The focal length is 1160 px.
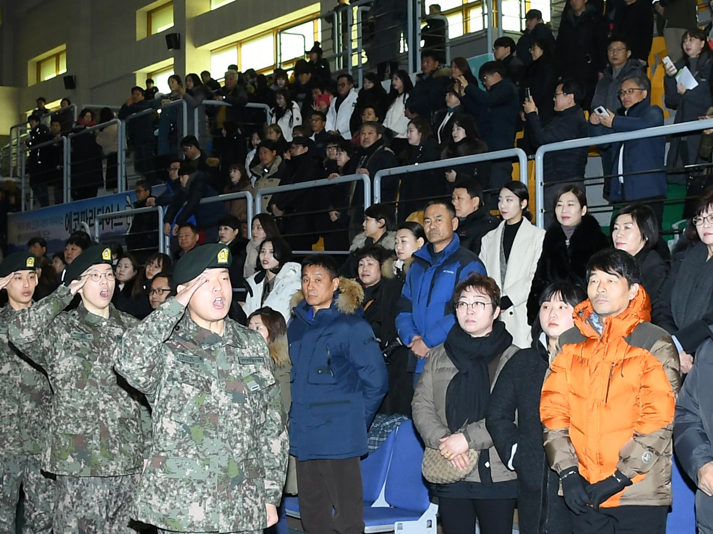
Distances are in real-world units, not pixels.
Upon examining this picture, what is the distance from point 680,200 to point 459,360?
2.90m

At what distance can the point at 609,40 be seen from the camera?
36.1ft

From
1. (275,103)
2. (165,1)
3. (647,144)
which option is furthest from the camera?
(165,1)

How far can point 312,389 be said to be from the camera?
653 cm

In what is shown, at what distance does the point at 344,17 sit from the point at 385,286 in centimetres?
874

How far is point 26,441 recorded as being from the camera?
265 inches

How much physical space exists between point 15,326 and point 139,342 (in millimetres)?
1319

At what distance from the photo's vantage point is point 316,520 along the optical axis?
6.66 metres

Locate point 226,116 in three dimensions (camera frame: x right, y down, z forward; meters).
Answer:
(-1.67, -1.95, 14.80)

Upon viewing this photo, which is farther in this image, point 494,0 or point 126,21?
point 126,21

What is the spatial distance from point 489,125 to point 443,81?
121 cm

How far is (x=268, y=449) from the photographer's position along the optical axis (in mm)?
4700

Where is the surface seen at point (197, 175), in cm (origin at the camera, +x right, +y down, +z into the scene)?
(-168, -97, 1210)

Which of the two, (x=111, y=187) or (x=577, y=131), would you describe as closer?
(x=577, y=131)

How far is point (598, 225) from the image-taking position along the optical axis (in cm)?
694

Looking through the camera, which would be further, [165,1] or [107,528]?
[165,1]

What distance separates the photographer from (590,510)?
15.4 ft

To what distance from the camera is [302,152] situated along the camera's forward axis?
11.4 metres

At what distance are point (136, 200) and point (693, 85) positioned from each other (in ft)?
24.7

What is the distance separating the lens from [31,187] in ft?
58.5

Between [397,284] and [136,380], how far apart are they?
11.4 feet

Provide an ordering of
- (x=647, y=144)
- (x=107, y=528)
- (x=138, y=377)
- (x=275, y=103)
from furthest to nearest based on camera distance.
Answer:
(x=275, y=103), (x=647, y=144), (x=107, y=528), (x=138, y=377)

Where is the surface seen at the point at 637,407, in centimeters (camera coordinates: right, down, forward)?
(111, 55, 462)
